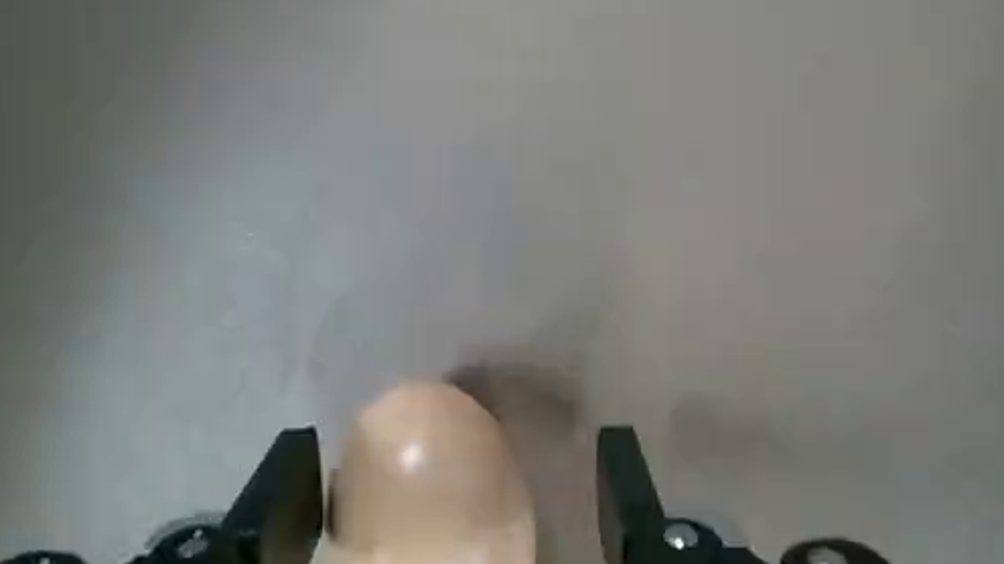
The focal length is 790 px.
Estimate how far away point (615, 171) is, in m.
0.181
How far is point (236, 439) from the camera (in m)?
0.196
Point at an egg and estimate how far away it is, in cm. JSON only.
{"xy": [433, 510], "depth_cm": 14.1}
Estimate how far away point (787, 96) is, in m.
0.174
